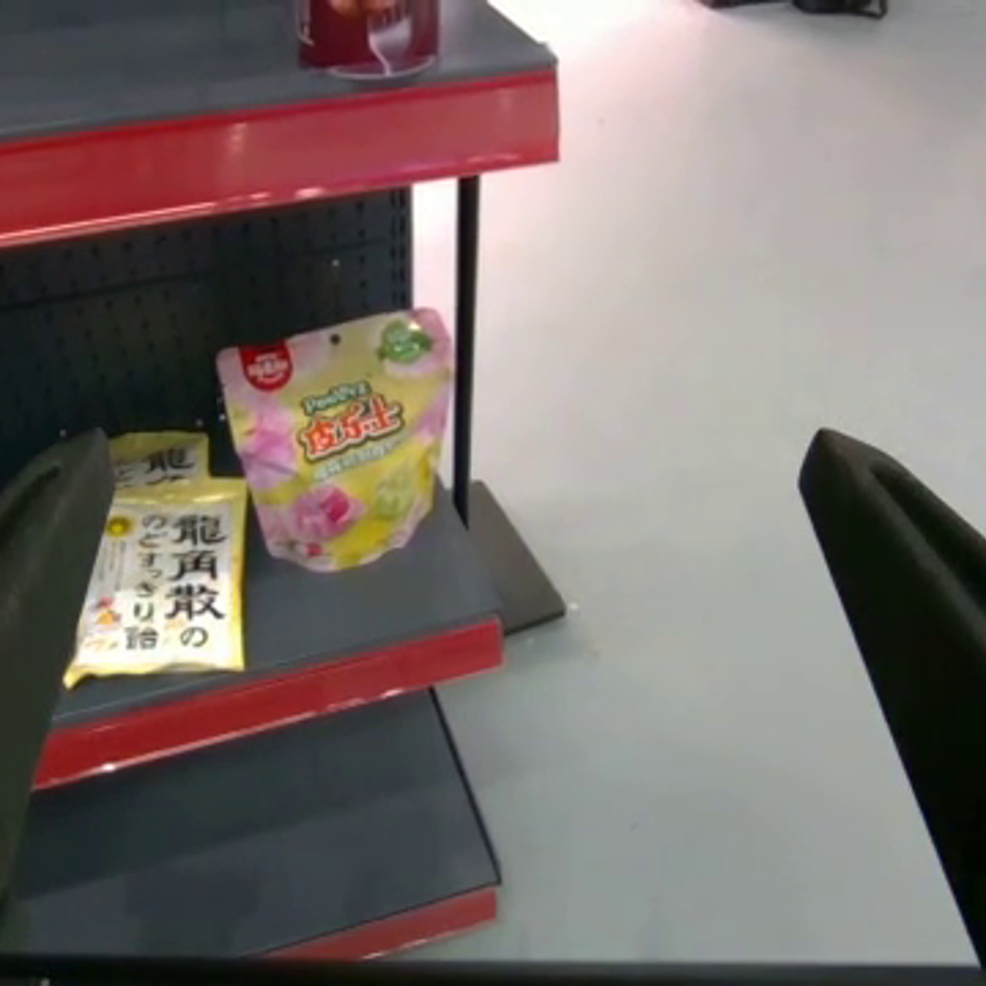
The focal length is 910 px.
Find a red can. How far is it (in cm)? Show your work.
Position in the image: (371, 39)
Edges: (299, 39), (436, 39)
Apparent size = 436 − 299 = 137 px
True size ≈ 6.0 cm
Depth = focal length × true size ÷ apparent size = 910 × 6.0 ÷ 137 = 39.9 cm
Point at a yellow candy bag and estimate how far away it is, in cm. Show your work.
Position in the image: (340, 395)
Edges: (246, 468), (446, 423)
Apparent size = √((446 − 246)² + (468 − 423)²) = 205 px
True size ≈ 15.9 cm
Depth = focal length × true size ÷ apparent size = 910 × 15.9 ÷ 205 = 70.6 cm
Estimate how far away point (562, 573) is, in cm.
149.3
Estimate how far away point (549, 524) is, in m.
1.582
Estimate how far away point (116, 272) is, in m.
0.774
